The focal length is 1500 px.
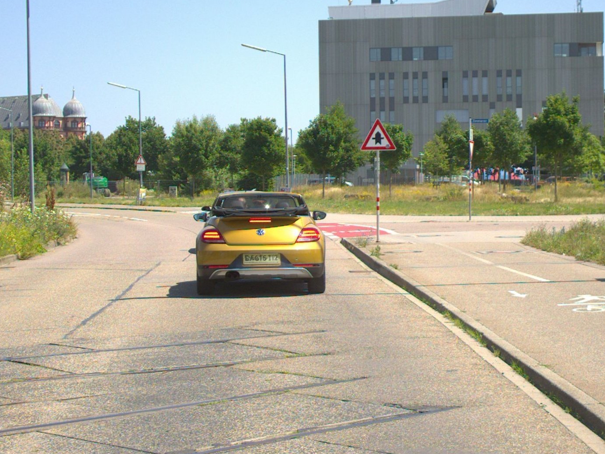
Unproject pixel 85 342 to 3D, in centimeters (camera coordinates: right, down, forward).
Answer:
(-217, 115, 1498)

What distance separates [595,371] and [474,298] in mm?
7127

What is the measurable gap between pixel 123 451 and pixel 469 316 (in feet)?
26.0

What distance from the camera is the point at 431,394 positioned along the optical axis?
35.7ft

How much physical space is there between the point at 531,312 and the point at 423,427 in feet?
23.6

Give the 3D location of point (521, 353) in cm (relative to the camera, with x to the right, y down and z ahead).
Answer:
(186, 107, 1275)

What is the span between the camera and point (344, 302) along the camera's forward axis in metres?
19.5

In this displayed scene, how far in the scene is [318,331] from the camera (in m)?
15.6

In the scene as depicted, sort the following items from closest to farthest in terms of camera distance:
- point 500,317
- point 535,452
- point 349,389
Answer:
point 535,452 → point 349,389 → point 500,317

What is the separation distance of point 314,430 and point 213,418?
2.94 ft

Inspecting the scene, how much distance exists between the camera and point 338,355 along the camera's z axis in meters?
13.6

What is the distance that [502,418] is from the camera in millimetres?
9727

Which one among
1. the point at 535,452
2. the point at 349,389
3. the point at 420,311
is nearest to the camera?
the point at 535,452

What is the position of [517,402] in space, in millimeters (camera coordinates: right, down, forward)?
(1499, 1212, 10449)

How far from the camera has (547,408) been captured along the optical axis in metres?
10.2

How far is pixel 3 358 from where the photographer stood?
1356cm

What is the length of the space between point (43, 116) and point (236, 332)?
34.4 m

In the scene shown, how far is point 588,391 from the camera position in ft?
34.0

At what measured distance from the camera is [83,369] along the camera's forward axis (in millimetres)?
12623

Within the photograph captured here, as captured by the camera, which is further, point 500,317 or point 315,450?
point 500,317

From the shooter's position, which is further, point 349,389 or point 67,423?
point 349,389

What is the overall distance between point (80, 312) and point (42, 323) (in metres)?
1.43

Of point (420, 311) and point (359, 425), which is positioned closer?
point (359, 425)
